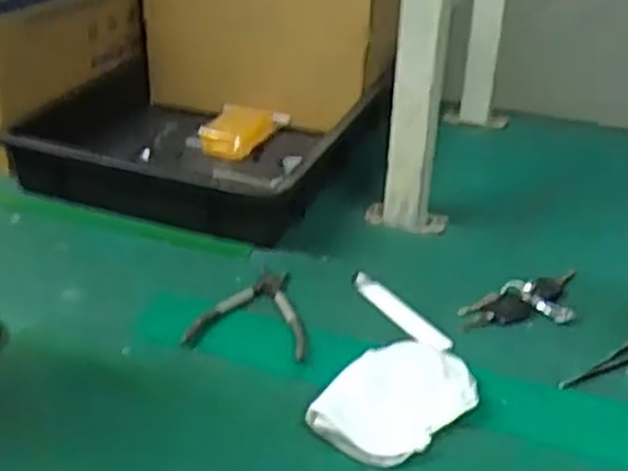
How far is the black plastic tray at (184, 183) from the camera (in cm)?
98.0
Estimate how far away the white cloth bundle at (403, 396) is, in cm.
61.1
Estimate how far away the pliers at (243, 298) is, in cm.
74.0
